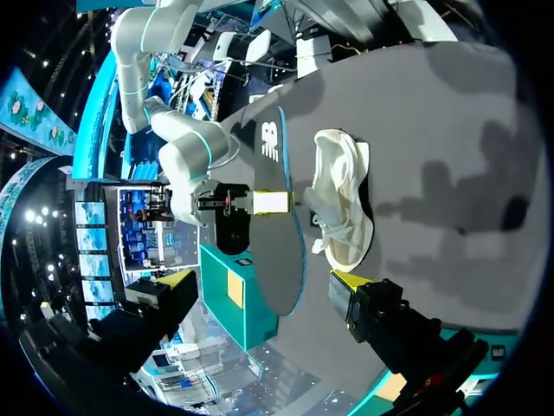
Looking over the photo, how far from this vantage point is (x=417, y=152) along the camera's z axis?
25.6 cm

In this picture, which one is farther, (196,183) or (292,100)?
(292,100)

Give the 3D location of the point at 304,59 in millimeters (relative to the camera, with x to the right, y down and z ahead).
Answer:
(172, -765, 708)

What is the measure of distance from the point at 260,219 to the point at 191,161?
9.36 inches

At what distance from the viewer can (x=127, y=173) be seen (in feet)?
5.420

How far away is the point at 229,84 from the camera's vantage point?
95.94 inches

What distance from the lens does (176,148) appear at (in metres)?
0.345

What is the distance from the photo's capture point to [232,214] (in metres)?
0.267

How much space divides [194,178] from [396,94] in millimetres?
491

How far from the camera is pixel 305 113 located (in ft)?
1.544

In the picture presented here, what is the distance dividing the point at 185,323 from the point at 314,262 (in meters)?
5.186

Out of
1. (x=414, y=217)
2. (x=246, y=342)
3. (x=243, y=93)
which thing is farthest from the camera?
(x=243, y=93)

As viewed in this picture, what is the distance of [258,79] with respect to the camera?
189.0 cm

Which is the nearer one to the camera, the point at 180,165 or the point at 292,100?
the point at 180,165

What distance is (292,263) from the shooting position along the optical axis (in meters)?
0.190

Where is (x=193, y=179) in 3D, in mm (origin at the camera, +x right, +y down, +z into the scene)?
(-173, -62, 382)

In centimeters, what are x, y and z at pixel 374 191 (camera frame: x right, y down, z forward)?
(21.5, -3.4, 33.8)

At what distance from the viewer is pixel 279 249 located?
20.6cm

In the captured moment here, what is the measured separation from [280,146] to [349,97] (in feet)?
1.030

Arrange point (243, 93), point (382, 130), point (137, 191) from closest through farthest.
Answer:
point (382, 130)
point (243, 93)
point (137, 191)

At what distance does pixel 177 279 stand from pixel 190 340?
5.633 meters

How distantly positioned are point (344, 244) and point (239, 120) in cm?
69.4

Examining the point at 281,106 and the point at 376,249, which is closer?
the point at 376,249
